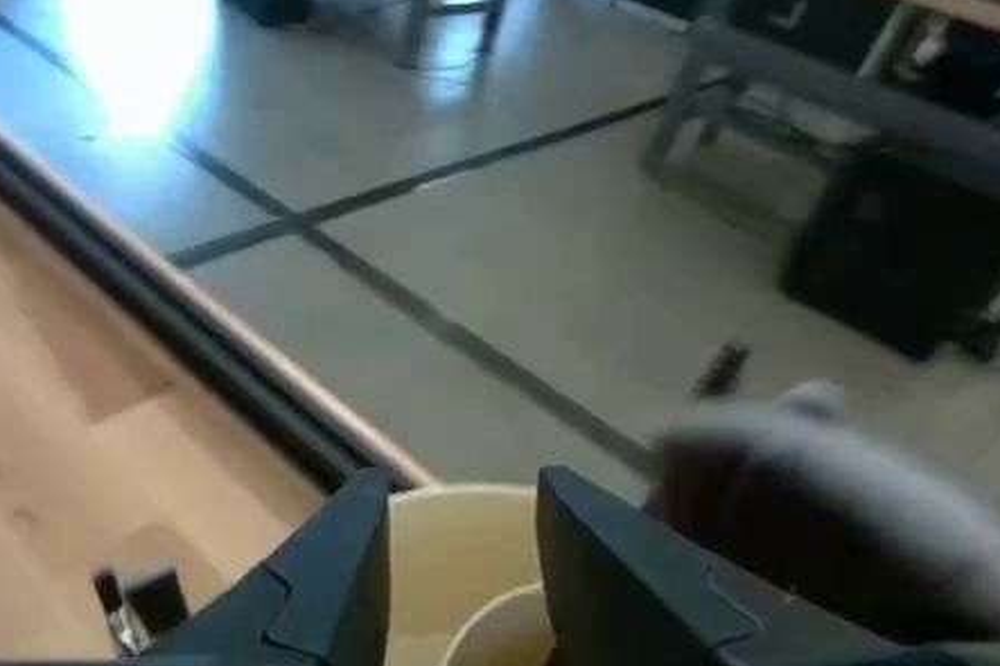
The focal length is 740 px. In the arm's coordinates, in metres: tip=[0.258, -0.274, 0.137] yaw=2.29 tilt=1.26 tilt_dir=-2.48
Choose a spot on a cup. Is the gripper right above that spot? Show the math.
Cup: pixel (454, 658)
Where the gripper would land: (435, 630)
Gap right in the image ≈ 0.004 m
Gap up in the image ≈ -0.003 m
Image right, in the arm's axes = (cos(yaw), sin(yaw)) = (cos(2.29), sin(2.29)) = (-0.659, 0.752)
Image up, in the arm's axes = (-sin(yaw), cos(yaw)) = (-0.752, -0.659)
Move = gap right × image right + gap up × image up = 0.004 × (-0.659, 0.752) + (-0.003) × (-0.752, -0.659) = (0.000, 0.005) m
Goal = tip + move = (0.258, -0.274) + (0.000, 0.005) = (0.258, -0.269) m
Length of the move = √(0.000² + 0.005²) = 0.005 m
Lined up (within 0.02 m)? 0.005 < 0.02, so yes
